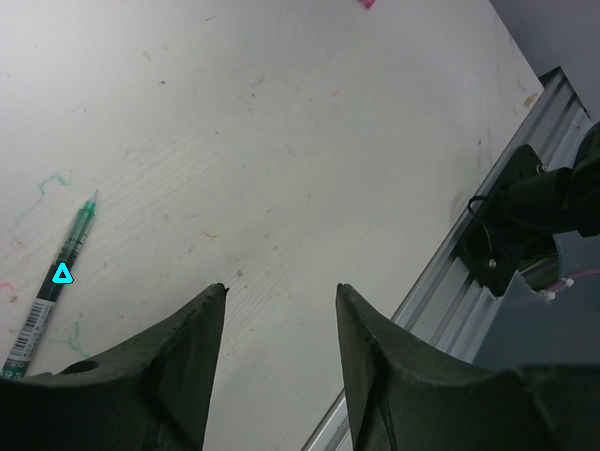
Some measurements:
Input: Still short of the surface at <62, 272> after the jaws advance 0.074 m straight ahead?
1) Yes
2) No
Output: 2)
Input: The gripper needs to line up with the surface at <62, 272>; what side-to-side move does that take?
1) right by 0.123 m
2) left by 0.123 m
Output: 2)
